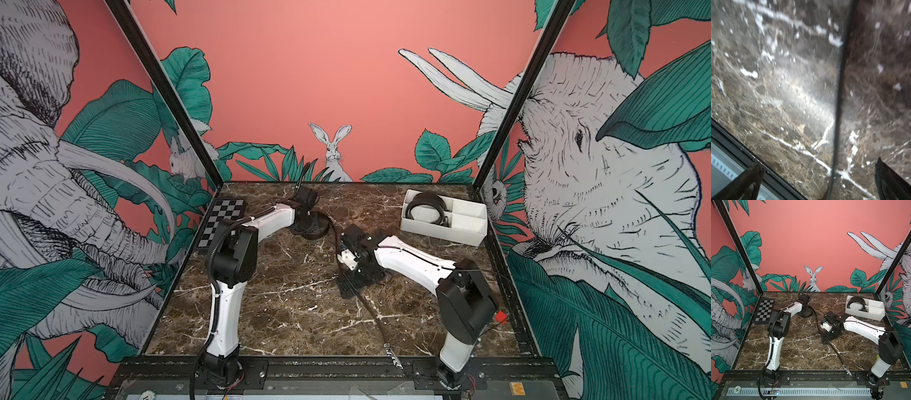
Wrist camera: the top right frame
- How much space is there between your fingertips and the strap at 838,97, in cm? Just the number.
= 8.4
